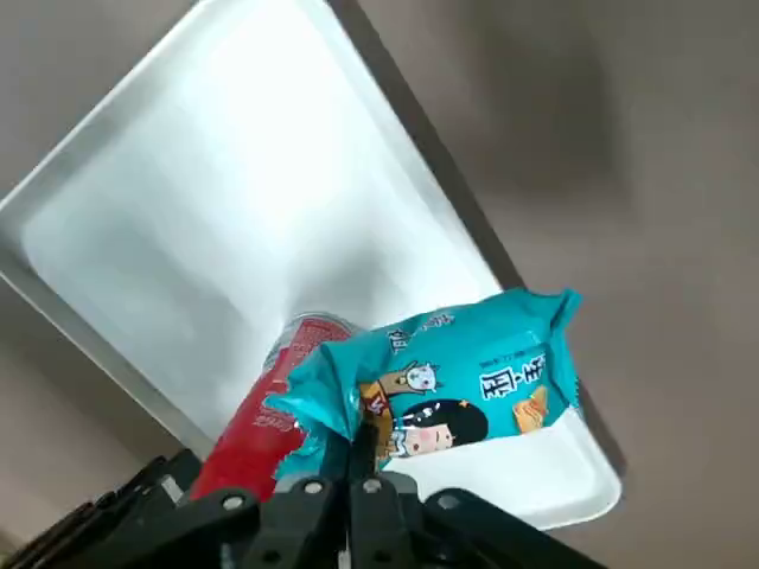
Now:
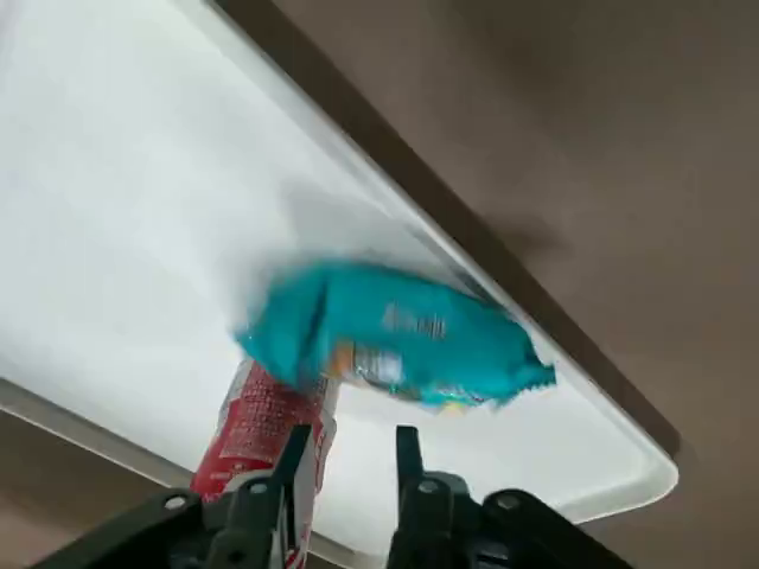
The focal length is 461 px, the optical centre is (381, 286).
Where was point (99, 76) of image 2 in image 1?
[263, 89]
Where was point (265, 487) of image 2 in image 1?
on the gripper
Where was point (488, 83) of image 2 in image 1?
[525, 148]
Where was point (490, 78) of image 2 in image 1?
[527, 145]
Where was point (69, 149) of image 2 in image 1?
[219, 134]
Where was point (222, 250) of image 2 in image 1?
[303, 230]
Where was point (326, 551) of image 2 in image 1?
hidden
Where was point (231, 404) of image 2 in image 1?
[284, 349]
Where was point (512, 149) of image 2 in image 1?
[533, 196]
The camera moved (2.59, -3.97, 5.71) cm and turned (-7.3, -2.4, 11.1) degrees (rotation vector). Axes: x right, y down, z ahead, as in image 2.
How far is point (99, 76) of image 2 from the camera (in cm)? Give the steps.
In image 1: (263, 89)
Lens distortion: small
Without the rotation = (263, 89) rotated by (7.3, 2.4, -11.1) degrees = (233, 45)
Disparity in x = 233 - 99 = 134 px
Pixels from centre = 233 - 381 = -148 px
Depth = (focal length * move right - pixels from centre * move ahead) / disparity = (461 * 2.59 - (-148) * 5.71) / 134 = (1193.99 - (-845.08)) / 134 = 2039.07 / 134 = 15.2 cm
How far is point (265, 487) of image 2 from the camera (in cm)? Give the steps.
In image 1: it moves with the camera, so can't triangulate
Depth: about 10.8 cm
